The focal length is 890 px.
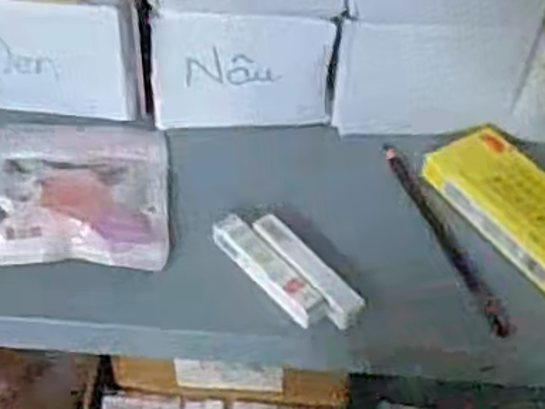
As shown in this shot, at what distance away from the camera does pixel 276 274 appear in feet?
1.896

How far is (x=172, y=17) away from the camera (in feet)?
2.018

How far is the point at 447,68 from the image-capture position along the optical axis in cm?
66.0

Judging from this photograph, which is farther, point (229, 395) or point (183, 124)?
point (229, 395)

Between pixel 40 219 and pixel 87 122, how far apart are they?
0.118 metres

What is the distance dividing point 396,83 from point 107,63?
21.6 cm

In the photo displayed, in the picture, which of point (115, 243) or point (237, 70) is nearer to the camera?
point (115, 243)

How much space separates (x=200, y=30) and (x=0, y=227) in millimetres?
194

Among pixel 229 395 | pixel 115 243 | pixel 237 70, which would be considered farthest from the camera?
pixel 229 395

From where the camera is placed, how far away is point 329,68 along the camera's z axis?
2.179 feet

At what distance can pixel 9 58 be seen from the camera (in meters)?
0.647

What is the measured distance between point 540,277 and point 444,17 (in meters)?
0.193

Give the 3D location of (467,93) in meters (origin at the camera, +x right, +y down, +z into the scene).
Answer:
(0.145, -0.083, 0.669)

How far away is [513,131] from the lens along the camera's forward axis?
67.2 cm

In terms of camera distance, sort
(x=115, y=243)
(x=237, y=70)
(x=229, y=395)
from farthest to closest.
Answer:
1. (x=229, y=395)
2. (x=237, y=70)
3. (x=115, y=243)

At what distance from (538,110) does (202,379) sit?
0.395m

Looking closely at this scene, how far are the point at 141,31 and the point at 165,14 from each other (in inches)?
0.98

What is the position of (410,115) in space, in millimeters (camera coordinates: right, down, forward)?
(105, -68, 685)

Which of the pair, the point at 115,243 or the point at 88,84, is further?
the point at 88,84

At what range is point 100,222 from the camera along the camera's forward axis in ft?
1.926

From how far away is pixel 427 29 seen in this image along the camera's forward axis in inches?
25.34

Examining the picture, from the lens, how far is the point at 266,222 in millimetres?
603

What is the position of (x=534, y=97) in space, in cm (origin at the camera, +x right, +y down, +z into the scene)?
(19.0, -7.8, 65.5)
